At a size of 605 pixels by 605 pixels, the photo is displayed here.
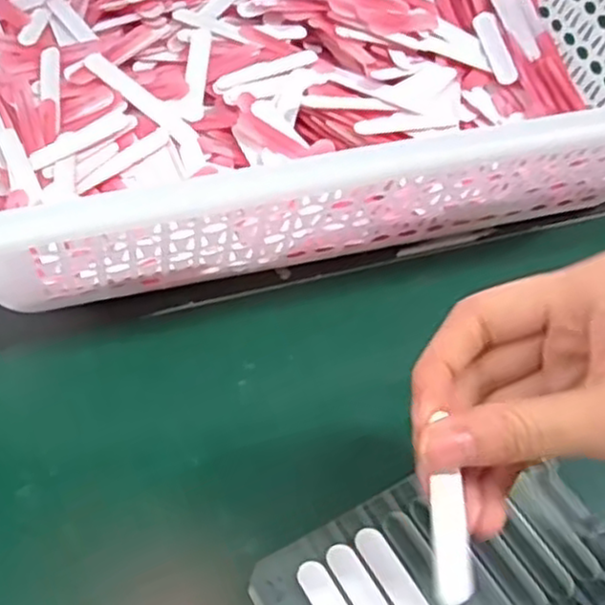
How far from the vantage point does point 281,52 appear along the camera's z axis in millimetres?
365

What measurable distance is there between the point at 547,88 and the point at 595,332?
0.228 m

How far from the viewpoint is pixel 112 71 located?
343mm

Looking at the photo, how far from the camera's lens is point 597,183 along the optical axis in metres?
0.338

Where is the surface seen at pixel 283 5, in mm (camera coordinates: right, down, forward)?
(-13, -153, 376)

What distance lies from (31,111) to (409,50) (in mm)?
199

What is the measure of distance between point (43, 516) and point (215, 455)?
68 millimetres

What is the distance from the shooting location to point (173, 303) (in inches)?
11.96

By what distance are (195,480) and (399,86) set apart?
219 mm

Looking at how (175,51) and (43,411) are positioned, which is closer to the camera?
(43,411)

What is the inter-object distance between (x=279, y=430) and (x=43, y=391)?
0.096 m

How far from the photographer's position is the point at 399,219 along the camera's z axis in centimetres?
31.0

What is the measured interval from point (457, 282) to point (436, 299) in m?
0.014

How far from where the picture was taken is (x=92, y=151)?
322 mm

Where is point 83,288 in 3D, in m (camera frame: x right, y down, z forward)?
(-0.089, -0.006, 0.274)

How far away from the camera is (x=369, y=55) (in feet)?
1.211

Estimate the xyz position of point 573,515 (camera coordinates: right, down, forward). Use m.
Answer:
(0.096, 0.078, 0.268)

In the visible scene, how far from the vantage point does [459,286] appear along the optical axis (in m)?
0.327

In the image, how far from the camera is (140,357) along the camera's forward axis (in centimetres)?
28.4
